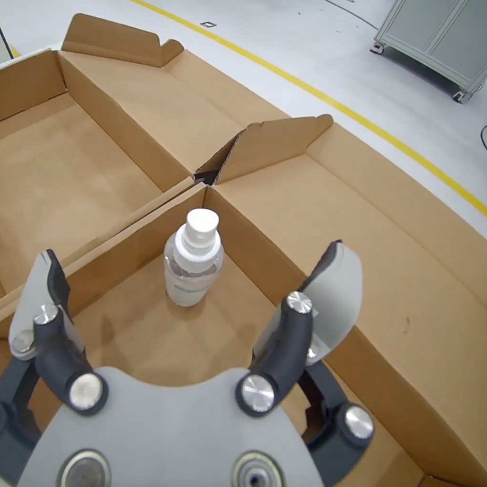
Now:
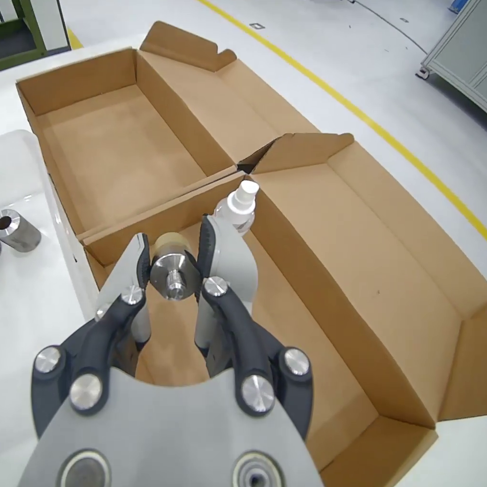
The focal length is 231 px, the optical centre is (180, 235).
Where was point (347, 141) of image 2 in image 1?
[326, 123]
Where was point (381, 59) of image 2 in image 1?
[334, 40]
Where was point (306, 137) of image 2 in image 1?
[277, 125]
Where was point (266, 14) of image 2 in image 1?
[216, 12]
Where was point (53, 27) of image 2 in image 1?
out of view
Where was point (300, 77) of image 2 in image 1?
[259, 68]
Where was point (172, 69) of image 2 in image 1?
[103, 68]
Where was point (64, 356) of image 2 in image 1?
on the gripper
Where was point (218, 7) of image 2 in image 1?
[166, 10]
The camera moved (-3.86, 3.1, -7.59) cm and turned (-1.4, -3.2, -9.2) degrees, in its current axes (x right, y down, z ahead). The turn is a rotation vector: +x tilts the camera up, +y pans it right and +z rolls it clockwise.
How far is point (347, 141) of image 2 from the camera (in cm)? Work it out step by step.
Same point in image 1: (326, 123)
Lens distortion: too large to triangulate
Depth ≈ 36.6 cm
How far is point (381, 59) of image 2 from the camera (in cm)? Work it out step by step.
Same point in image 1: (334, 40)
Lens distortion: too large to triangulate
Depth ≈ 194.7 cm
